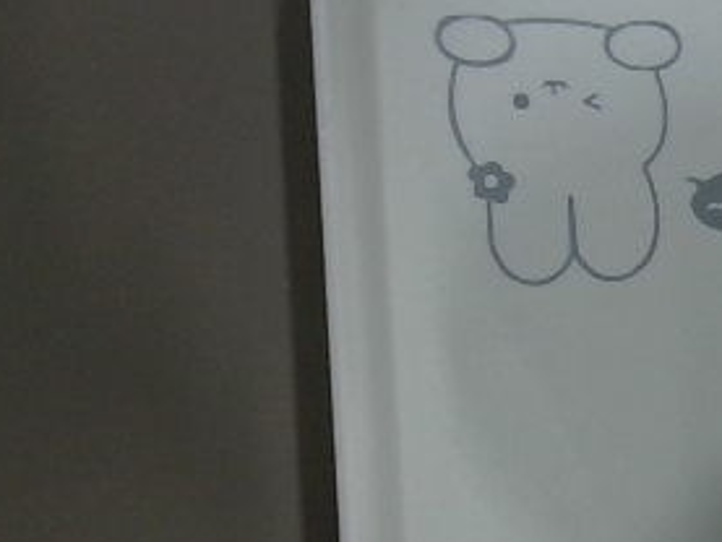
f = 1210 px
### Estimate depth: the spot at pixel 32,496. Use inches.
about 10 in

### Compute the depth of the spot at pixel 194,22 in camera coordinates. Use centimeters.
about 28 cm

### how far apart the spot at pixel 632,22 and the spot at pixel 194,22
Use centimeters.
about 10 cm

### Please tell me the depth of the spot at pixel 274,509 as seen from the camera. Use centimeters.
about 26 cm

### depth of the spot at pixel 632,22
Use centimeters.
about 29 cm

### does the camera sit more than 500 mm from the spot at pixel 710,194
nope

